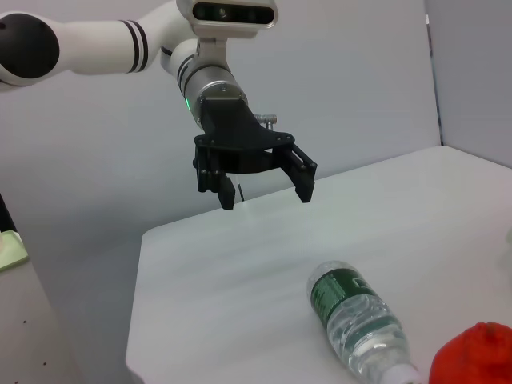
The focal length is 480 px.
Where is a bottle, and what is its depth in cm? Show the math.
Location: (360, 321)
Opposite edges: (329, 343), (393, 313)
Span in the image = sqrt((393 - 329)^2 + (343 - 313)^2) = 71 px
True span: about 6.3 cm
Distance from the camera = focal length * true span / span in the image = 480 * 6.3 / 71 = 42.6 cm
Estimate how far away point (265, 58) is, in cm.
83.0
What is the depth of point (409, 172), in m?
0.856
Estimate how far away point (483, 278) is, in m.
0.514
